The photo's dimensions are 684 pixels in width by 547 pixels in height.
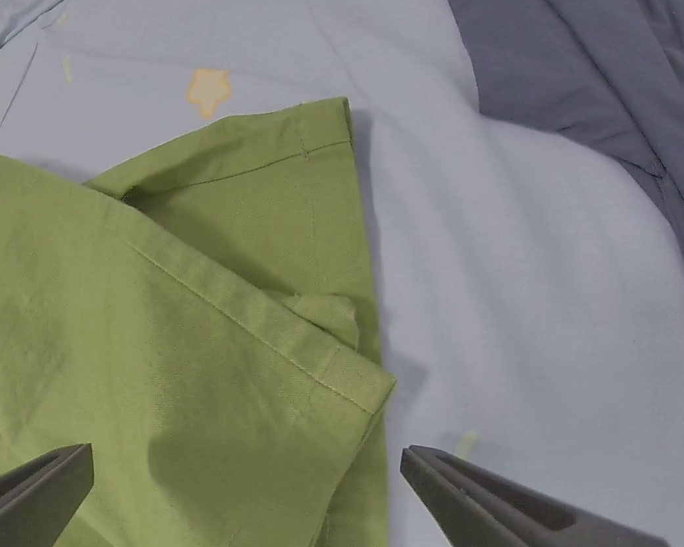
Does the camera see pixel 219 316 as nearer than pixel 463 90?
Yes

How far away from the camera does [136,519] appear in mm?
92

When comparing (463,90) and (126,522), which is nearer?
(126,522)

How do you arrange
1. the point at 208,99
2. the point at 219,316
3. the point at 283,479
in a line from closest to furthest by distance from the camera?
the point at 283,479 < the point at 219,316 < the point at 208,99

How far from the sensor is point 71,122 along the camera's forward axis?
0.687 feet

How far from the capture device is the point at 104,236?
0.427ft

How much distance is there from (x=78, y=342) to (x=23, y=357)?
0.136ft

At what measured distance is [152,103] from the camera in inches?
7.52

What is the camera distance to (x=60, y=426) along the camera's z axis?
0.116 m

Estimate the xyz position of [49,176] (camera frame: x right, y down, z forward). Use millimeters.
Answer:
(-163, -60, 143)

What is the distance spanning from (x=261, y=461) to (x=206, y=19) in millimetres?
295

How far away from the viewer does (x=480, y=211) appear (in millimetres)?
133

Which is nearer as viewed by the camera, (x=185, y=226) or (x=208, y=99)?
(x=185, y=226)

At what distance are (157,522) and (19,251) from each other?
0.564ft

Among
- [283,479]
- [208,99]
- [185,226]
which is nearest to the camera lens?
[283,479]

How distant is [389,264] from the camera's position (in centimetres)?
13.1

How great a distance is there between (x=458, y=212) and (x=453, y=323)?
0.043m

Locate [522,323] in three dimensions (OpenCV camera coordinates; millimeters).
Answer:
(64, 17, 118)

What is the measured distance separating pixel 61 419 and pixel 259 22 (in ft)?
0.890

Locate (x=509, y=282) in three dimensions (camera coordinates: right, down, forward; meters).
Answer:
(0.061, 0.003, 0.123)

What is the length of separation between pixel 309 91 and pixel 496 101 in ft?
0.297

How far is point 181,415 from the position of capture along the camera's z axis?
98 millimetres

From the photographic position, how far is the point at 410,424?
0.112m
